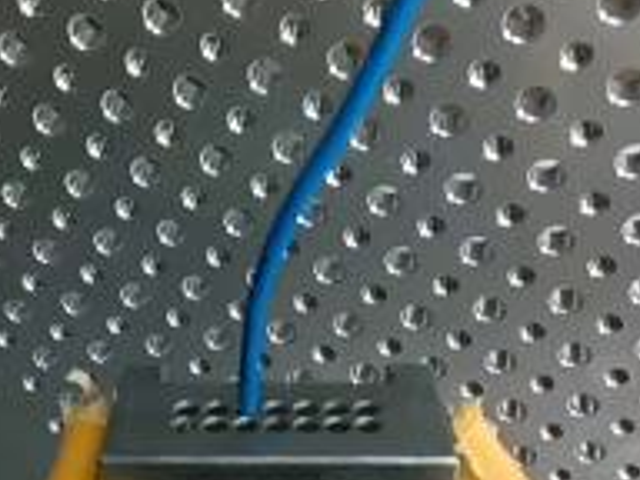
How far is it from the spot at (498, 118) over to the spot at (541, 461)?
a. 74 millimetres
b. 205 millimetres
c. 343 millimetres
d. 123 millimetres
d. 123 millimetres
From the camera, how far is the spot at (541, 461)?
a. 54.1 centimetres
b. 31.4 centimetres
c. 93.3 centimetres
b. 31.4 centimetres
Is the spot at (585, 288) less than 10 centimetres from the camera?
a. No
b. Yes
a. No
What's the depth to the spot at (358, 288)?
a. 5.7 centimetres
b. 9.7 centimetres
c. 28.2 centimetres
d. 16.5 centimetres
c. 28.2 centimetres
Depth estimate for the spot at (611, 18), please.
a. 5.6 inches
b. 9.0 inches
b. 9.0 inches
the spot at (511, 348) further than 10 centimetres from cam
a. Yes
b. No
a. Yes
